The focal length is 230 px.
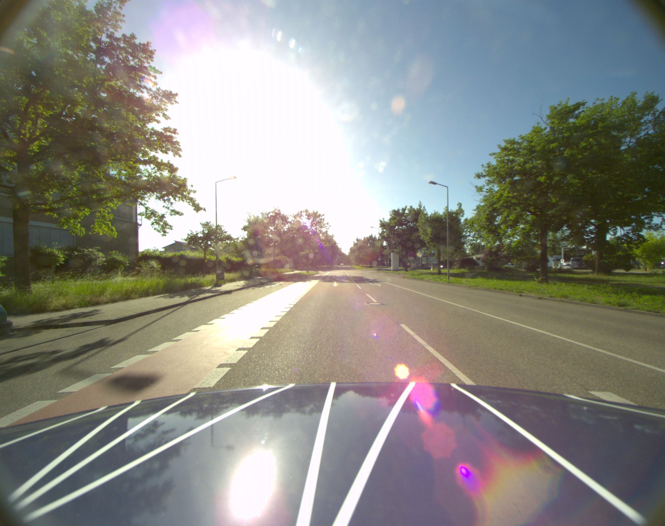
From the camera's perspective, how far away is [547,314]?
8.09m

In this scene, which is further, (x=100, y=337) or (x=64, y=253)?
(x=64, y=253)

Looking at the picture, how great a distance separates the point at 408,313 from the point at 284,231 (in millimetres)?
37020

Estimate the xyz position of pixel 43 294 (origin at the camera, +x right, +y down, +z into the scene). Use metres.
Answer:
(-11.00, 1.10, 8.86)

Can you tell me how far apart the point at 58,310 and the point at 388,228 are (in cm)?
3244

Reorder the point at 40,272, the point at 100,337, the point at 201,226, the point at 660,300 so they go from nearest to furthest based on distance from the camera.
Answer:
the point at 100,337 < the point at 660,300 < the point at 40,272 < the point at 201,226

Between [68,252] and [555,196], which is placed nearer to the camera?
[555,196]

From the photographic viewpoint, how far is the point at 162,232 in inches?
570

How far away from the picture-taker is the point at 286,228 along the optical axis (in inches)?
1755

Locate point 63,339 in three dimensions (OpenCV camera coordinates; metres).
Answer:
(-6.84, 1.86, 5.91)

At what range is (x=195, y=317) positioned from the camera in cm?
807

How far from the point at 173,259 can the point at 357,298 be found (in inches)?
829

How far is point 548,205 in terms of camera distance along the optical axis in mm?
13728

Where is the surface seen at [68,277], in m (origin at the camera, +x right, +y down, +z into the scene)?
(-18.11, 0.81, 15.96)

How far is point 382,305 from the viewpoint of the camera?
9456 mm

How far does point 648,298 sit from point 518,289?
14.6 feet

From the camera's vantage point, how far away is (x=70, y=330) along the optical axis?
645cm

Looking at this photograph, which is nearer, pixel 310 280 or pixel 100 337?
pixel 100 337

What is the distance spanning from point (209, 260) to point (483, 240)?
2579 cm

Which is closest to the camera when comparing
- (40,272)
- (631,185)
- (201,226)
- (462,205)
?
(631,185)

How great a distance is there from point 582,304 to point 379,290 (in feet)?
29.1

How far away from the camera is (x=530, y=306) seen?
9.78 m

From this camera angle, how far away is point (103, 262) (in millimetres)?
18218
